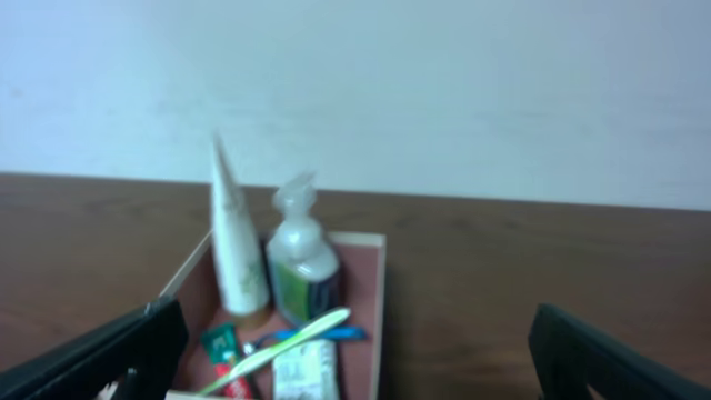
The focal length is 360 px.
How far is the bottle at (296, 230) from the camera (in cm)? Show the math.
Real size ≈ 13.0 cm
Edges: (287, 183), (314, 317)
Size in pixels = √((314 - 287)² + (317 - 183)²) = 137 px
Distance from the camera = focal length · real size / size in pixels = 360 · 13.0 / 137 = 34.2 cm
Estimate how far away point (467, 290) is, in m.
0.436
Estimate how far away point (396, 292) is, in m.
0.433
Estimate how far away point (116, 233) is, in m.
0.542
